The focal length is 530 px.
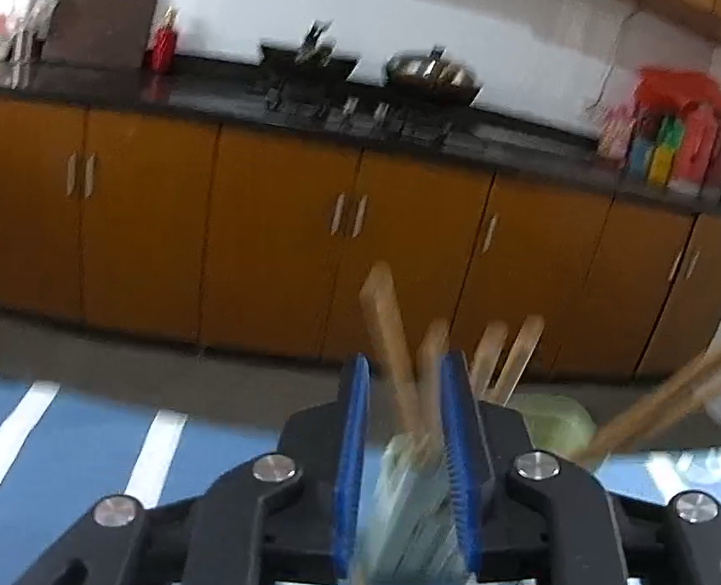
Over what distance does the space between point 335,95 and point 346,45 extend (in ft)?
1.094

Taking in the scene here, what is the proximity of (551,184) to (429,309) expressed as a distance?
52.7 cm

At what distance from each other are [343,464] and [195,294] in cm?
147.7

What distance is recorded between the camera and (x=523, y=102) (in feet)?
6.148

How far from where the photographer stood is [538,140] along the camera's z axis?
1.924 m

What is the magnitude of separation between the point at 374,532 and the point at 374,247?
117.2cm

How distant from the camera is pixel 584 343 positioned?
67.66 inches

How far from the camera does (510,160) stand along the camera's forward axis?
1.454 m

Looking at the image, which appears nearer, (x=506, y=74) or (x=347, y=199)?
(x=347, y=199)

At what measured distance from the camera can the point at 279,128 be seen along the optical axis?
4.247 ft

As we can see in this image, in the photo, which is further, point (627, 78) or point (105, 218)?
point (627, 78)

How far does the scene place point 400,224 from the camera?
4.756ft

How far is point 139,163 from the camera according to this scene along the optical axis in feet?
4.234

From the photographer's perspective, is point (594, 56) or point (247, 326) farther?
point (594, 56)

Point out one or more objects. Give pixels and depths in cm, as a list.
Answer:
- pale green ribbed utensil holder (411, 525): 30.5 cm

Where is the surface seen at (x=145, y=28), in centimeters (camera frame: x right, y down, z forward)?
(-78.3, -90.5, 156.6)

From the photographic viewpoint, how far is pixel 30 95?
1.164 metres

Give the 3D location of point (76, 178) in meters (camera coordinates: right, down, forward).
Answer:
(-0.800, -0.298, 1.283)
